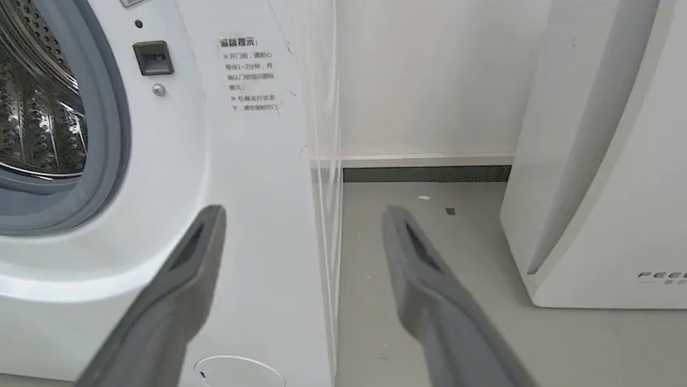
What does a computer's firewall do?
Filters network traffic
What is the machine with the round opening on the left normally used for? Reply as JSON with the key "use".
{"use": "washing clothes"}
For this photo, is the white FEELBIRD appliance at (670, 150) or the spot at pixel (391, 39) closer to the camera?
The white FEELBIRD appliance at (670, 150).
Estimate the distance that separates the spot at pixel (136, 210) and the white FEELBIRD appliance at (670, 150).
534 mm.
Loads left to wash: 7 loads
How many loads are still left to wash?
There are 7 loads left to wash.
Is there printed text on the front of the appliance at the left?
Yes, there is printed text on its front.
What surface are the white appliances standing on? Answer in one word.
Floor
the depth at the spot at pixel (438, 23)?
701 mm.
